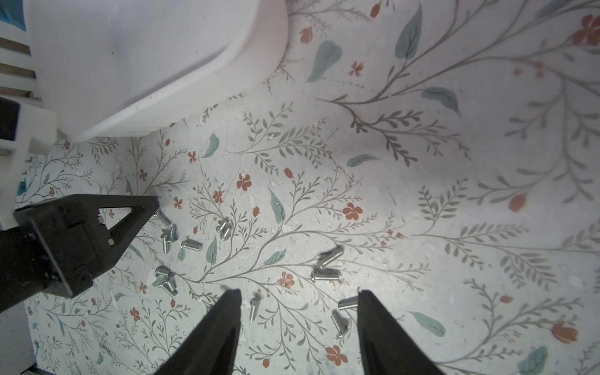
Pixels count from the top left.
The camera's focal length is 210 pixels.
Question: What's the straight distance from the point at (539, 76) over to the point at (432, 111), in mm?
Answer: They're about 56 mm apart.

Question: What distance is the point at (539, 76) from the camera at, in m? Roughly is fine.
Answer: It's about 0.12 m away.

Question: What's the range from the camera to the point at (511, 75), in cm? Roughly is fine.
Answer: Maybe 13 cm.

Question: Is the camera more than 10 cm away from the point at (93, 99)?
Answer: Yep.

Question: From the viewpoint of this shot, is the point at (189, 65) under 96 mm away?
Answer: Nope.

